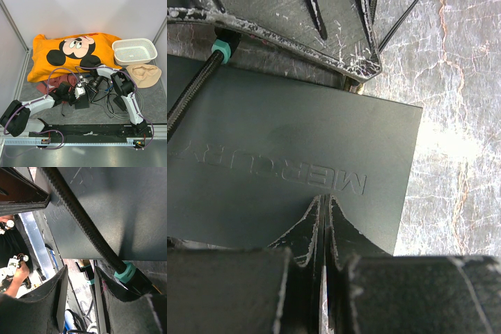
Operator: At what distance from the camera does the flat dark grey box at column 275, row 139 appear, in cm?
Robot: 15.1cm.
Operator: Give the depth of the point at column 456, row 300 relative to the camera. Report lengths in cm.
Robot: 3.1cm.
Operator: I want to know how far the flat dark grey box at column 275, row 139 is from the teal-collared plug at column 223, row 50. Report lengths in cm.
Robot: 5.6cm.
